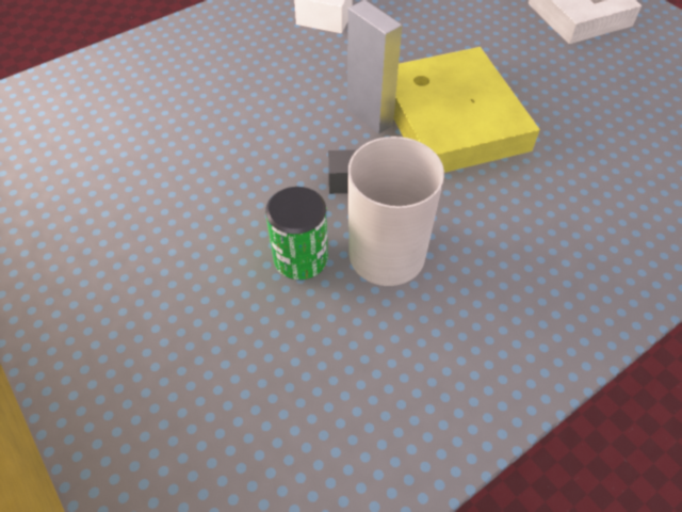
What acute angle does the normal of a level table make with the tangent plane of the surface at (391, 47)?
0°

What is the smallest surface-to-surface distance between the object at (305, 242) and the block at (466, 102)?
20 centimetres

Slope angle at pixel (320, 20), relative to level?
90°

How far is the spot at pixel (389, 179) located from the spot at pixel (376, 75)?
19 centimetres

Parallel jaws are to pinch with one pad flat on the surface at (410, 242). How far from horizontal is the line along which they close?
1°

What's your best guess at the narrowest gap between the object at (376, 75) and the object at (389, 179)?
18 centimetres

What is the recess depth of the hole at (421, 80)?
2 centimetres

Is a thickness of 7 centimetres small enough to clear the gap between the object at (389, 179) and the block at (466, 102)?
yes

